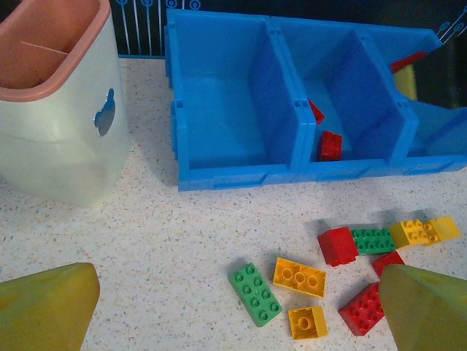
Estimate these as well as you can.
Width across the green brick seen at (x=263, y=307), please. 3.4 cm
Looking at this picture, how long is the green brick seen at (x=263, y=307)? 6.3 cm
open gripper how much for the red cube seen at (x=338, y=245)? 4.2 cm
Work out how far the green brick seen at (x=263, y=307) is from the red cube seen at (x=338, y=245). 12.1 cm
